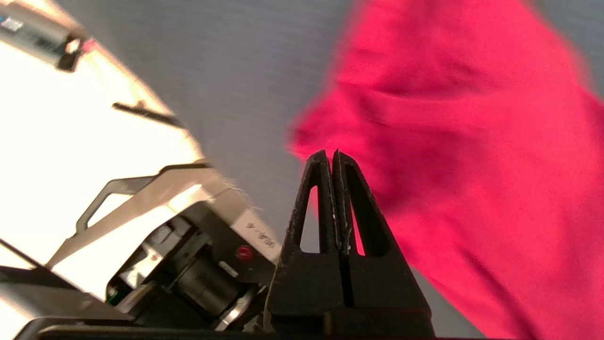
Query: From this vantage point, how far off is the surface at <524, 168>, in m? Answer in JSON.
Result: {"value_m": 0.181}
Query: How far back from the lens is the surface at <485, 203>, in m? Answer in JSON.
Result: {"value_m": 0.189}
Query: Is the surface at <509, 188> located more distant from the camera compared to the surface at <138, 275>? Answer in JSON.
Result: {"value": false}
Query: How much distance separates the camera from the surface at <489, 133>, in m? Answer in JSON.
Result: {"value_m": 0.179}
